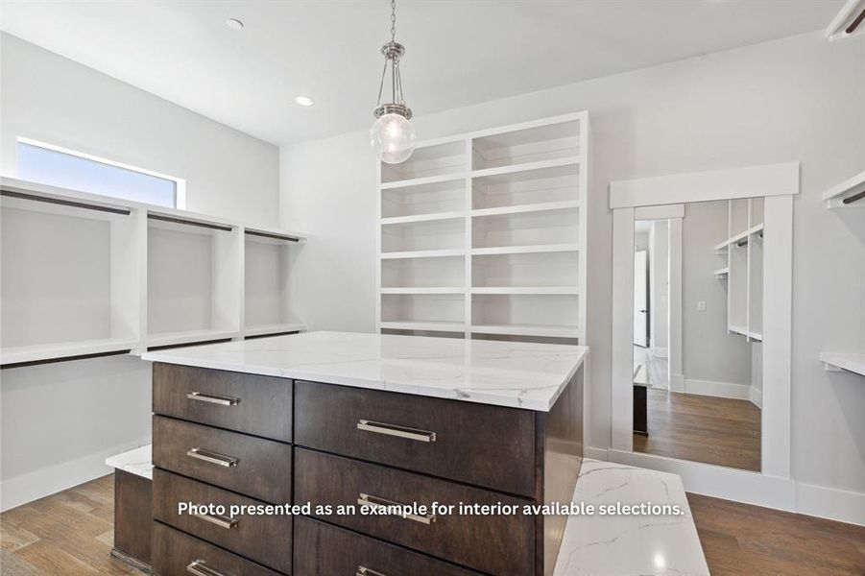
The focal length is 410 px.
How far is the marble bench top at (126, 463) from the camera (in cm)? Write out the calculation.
Opposite edges: (105, 461), (151, 461)
Actual size ≈ 20.2 cm
Size in the image = 151 - 105 = 46 px
Distance = focal length × actual size / size in the image = 410 × 20.2 / 46 = 180.0 cm
